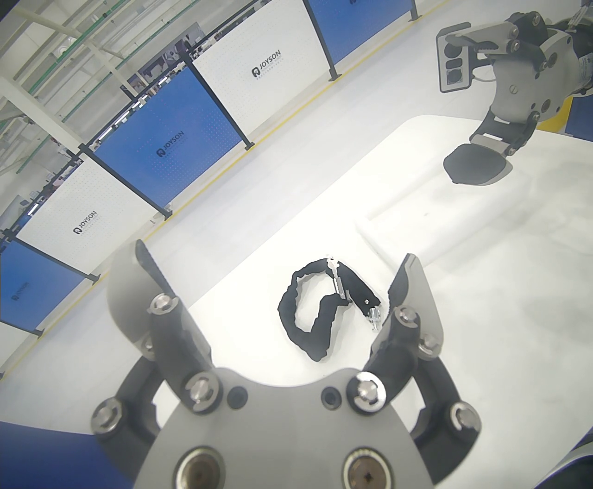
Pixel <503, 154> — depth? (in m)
0.197m.

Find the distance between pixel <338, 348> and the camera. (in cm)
36.1cm.

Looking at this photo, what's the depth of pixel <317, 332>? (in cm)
35.5cm.

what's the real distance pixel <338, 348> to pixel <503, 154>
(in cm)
32.8cm.

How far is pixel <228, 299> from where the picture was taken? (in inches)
22.2in.

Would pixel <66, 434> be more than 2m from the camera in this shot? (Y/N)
N.

